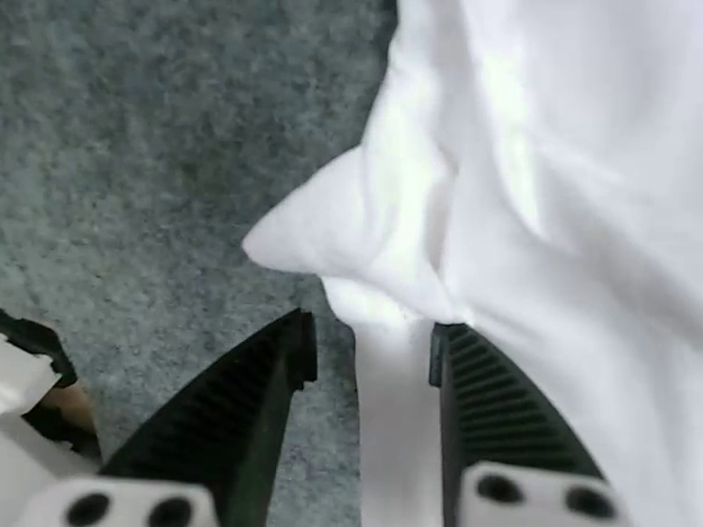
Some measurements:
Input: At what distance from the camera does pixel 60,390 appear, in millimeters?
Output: ~179 millimeters
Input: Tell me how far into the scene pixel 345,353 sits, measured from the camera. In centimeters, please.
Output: ~13.6 centimeters
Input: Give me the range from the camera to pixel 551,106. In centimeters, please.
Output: ~9.1 centimeters
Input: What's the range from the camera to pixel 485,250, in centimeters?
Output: ~10.8 centimeters
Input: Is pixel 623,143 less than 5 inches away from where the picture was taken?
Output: yep
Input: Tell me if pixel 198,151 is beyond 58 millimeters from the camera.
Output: yep
